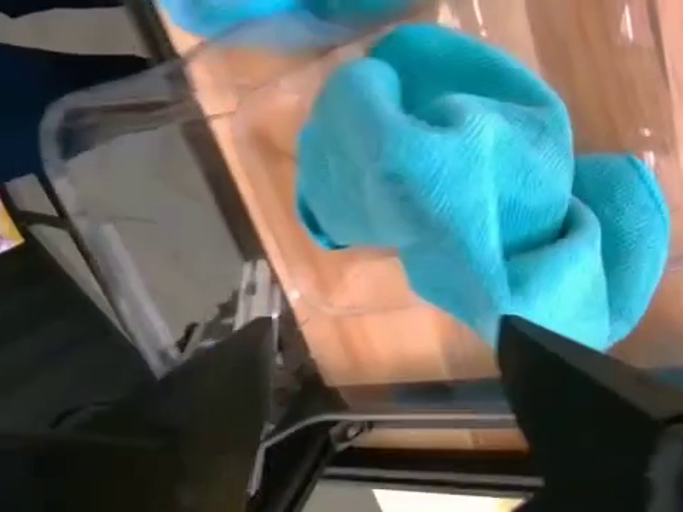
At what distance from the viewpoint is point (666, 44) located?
178 millimetres

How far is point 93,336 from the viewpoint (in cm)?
180.4

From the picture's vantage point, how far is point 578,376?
7.4 cm

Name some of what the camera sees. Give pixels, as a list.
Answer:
- blue towel (490, 212)

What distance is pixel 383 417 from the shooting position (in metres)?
0.31

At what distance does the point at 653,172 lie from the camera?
0.649ft

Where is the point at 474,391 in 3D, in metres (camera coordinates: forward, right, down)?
(0.286, 0.083, 0.085)

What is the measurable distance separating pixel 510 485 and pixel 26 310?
1.91 metres

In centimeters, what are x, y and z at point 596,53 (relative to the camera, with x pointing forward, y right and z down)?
(18.9, 10.6, -8.4)

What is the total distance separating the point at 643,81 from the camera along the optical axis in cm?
18.6

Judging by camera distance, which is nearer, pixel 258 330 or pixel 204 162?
pixel 258 330

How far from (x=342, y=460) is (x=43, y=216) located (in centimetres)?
186.4

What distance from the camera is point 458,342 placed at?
278mm

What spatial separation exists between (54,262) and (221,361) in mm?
2107

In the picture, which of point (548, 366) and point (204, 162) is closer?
point (548, 366)

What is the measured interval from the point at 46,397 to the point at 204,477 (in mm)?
1898

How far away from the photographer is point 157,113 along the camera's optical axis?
0.30 metres

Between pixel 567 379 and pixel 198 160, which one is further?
pixel 198 160
